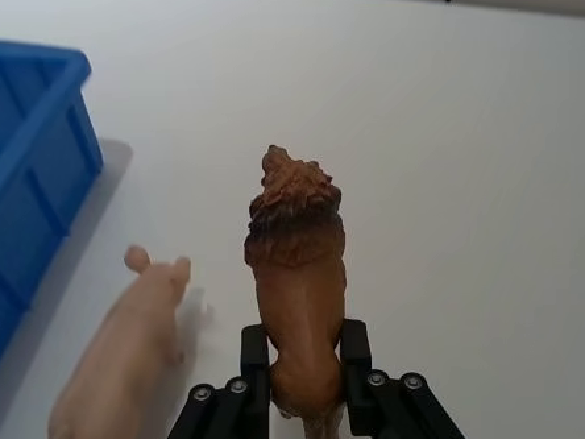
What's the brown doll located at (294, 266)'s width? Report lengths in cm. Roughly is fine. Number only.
3
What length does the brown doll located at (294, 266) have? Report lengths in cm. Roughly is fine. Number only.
8
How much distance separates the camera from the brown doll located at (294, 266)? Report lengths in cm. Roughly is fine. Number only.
16
